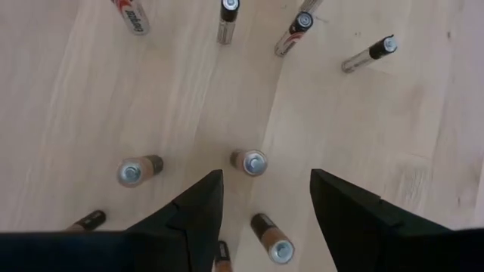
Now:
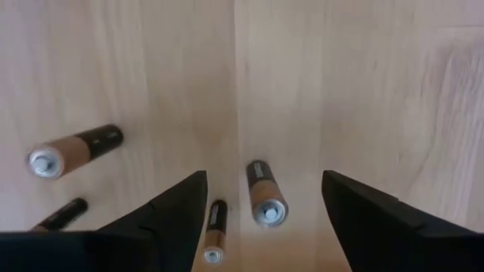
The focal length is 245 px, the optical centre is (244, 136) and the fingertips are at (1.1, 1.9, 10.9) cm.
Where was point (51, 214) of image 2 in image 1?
[83, 219]
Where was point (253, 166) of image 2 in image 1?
[261, 217]
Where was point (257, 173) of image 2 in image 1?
[267, 222]
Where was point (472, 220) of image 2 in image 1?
out of view
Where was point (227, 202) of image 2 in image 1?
[228, 245]
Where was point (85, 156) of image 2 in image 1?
[151, 172]
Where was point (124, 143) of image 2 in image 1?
[161, 173]
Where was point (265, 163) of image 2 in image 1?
[268, 217]
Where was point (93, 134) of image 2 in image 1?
[154, 159]
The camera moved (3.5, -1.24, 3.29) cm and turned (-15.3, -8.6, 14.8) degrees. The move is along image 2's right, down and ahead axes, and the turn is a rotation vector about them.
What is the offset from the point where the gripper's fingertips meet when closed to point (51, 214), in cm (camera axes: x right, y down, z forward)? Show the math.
In image 1: (83, 219)
Lens distortion: small
Without the rotation = (83, 219) rotated by (15.3, 8.6, -14.8) degrees = (154, 176)
Shift in x = 154 - 51 = 103 px
Pixels from centre = 154 - 244 = -90 px
Depth = (focal length * move right - pixels from centre * move ahead) / shift = (245 * 3.5 - (-90) * 3.29) / 103 = (857.5 - (-296.1)) / 103 = 1153.6 / 103 = 11.2 cm
Right of the camera = (x - centre x) * depth / focal length = (51 - 244) * 11.2 / 245 = -8.8 cm
Down from the camera = (y - centre y) * depth / focal length = (214 - 136) * 11.2 / 245 = 3.6 cm
Offset = (right, down, depth) - fingertips = (-8.8, 3.6, 11.2) - (1.1, 1.9, 10.9) = (-9.9, 1.7, 0.3) cm
If I closed now, would that point be between the fingertips? no
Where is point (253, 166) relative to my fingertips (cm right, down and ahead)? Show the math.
In image 1: (261, 217)
Lens distortion: small
Without the rotation = (261, 217) rotated by (15.3, 8.6, -14.8) degrees = (308, 139)
Shift in x = 308 - 253 = 55 px
Pixels from centre = 308 - 244 = 64 px
Depth = (focal length * move right - pixels from centre * move ahead) / shift = (245 * 3.5 - 64 * 3.29) / 55 = (857.5 - 210.56) / 55 = 646.94 / 55 = 11.8 cm
Right of the camera = (x - centre x) * depth / focal length = (253 - 244) * 11.8 / 245 = 0.4 cm
Down from the camera = (y - centre y) * depth / focal length = (166 - 136) * 11.8 / 245 = 1.4 cm
Offset = (right, down, depth) - fingertips = (0.4, 1.4, 11.8) - (1.1, 1.9, 10.9) = (-0.7, -0.5, 0.9) cm
If I closed now, would that point be between the fingertips? maybe
